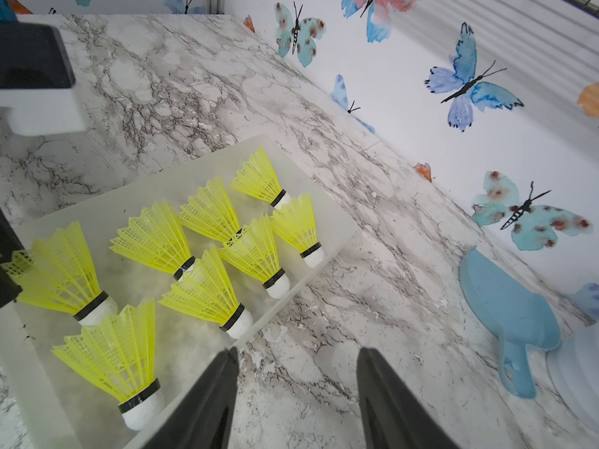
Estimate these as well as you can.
**Figure out whether the neon yellow shuttlecock at pixel column 248, row 251 lies left or right of the hand. Use a full sentence.**
Relative to the gripper, the neon yellow shuttlecock at pixel column 248, row 251 is on the left.

**How far does the hand need to go straight ahead to be even with the neon yellow shuttlecock at pixel column 248, row 251? Use a full sentence.**
Along the gripper's pointing direction, the neon yellow shuttlecock at pixel column 248, row 251 lies ahead of the fingertips by 5.5 inches.

**Camera view: the stray shuttlecock at pixel column 53, row 270 left or right of the gripper? Use a full sentence.**
Aligning the TCP with the stray shuttlecock at pixel column 53, row 270 requires a shift to the left.

**How far does the hand have to reach forward to get level with the stray shuttlecock at pixel column 53, row 270? Use a full sentence.**
The forward distance from the fingertips along the tool axis to the stray shuttlecock at pixel column 53, row 270 is 2.8 inches.

